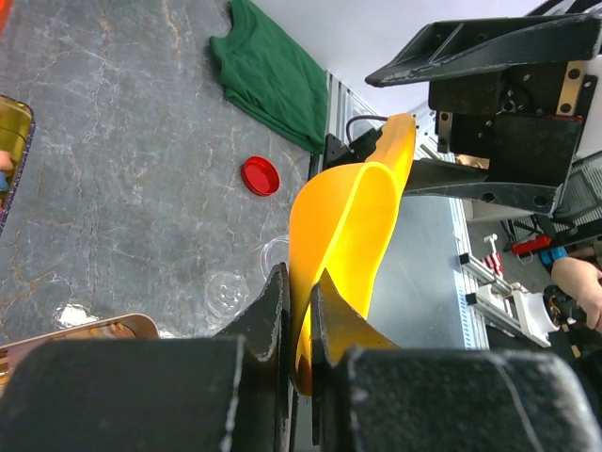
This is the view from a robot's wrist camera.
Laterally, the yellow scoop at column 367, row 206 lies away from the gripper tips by 1.3 inches right.
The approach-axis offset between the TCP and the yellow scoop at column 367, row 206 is 1.7 inches.
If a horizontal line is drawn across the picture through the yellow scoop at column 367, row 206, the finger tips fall below it.
